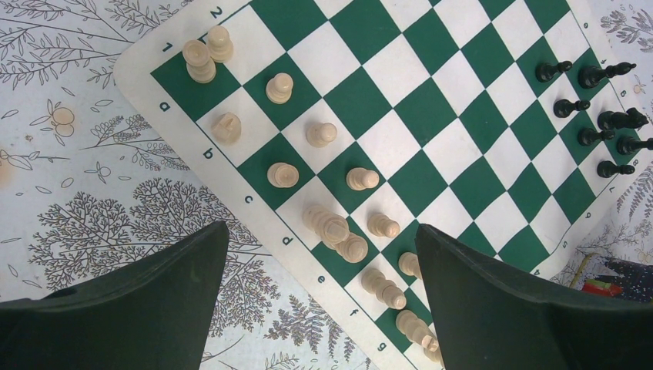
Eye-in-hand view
The spot at (260, 201) has a depth from the camera of 21.6 centimeters.
Measured point to point, the spot at (270, 217) and the spot at (82, 253) are 11.0 centimeters apart.
Relative to the camera, the spot at (556, 145) sits at a depth of 28.1 centimeters.
The distance from the spot at (623, 274) to the spot at (556, 145) is 11.8 centimeters.
Of the spot at (623, 274) and the spot at (148, 108), the more distant from the viewpoint is the spot at (623, 274).
